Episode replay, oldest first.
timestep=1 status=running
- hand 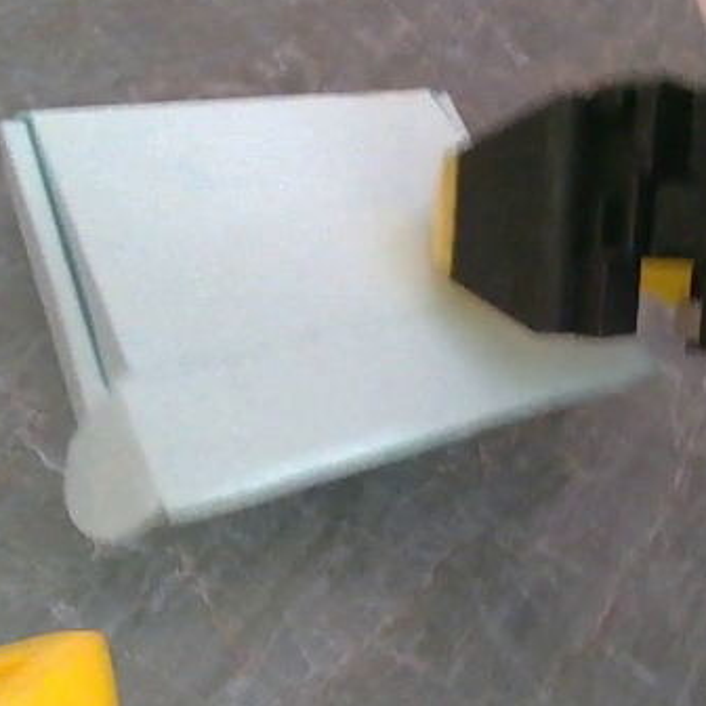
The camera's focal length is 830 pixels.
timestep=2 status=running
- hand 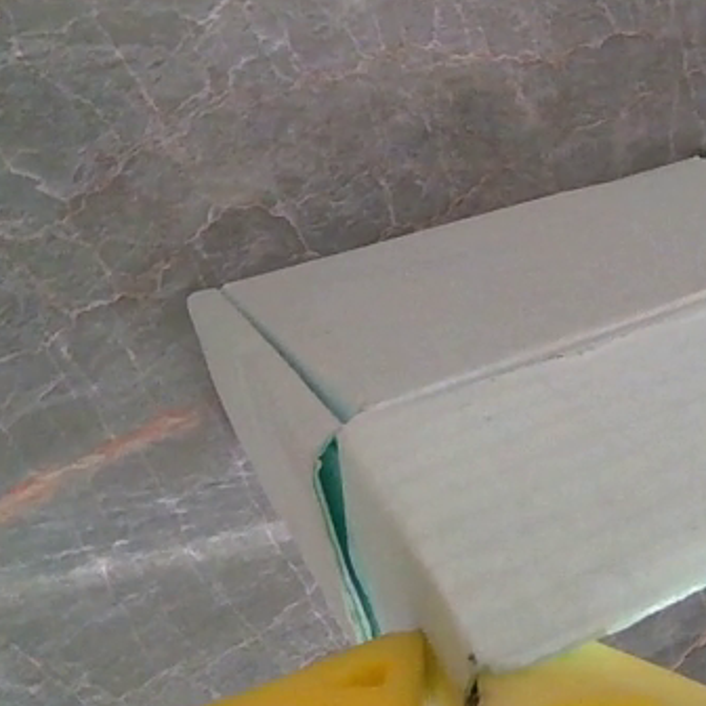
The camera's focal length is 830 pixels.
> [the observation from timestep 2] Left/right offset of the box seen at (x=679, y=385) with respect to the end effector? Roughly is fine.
Right by 1 inch.
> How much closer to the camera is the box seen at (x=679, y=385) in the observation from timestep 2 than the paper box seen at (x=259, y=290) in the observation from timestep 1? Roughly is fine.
5 inches.
